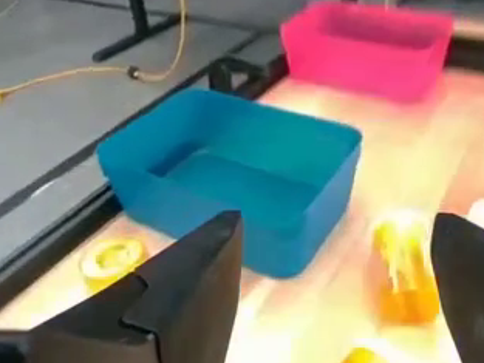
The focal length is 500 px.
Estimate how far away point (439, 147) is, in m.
0.502
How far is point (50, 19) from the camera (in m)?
3.605
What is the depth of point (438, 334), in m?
0.323
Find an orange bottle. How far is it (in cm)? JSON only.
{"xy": [402, 237], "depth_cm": 34.4}
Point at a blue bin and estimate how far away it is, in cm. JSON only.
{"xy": [220, 153], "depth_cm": 48.9}
